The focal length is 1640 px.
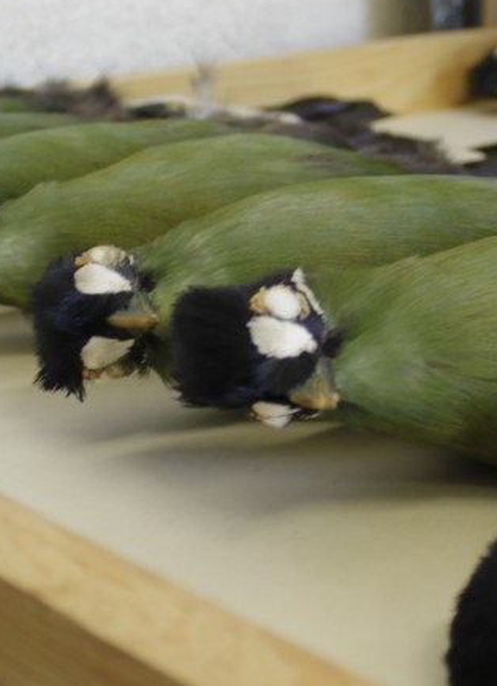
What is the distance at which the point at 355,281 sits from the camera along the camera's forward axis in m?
0.59

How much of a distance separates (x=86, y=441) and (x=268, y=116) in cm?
49

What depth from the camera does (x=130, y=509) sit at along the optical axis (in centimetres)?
62

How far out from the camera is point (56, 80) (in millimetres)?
1312

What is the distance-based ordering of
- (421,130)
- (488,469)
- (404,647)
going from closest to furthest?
(404,647) < (488,469) < (421,130)

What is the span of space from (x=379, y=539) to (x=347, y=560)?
0.06ft

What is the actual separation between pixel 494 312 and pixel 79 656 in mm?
191

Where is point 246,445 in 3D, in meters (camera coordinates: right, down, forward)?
(0.00, 0.04, 0.67)

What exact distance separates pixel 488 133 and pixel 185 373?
93 centimetres

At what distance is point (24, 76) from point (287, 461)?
34.0 inches

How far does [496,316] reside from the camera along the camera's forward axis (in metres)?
0.56

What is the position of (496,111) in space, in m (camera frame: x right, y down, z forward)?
(0.24, -0.22, 1.54)

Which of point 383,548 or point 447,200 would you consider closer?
point 383,548

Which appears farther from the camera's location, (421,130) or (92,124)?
(421,130)

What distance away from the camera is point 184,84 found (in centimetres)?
141

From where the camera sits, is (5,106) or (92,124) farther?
(5,106)

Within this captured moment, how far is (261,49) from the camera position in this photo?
5.31 feet

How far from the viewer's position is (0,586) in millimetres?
497

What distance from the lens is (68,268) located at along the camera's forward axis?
2.04 ft

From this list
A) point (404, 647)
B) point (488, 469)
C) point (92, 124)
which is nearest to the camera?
point (404, 647)

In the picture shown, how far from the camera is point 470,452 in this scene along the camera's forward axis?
581 millimetres

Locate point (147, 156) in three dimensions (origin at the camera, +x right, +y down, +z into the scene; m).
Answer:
(-0.05, -0.09, 0.81)

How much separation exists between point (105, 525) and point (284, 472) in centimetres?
8
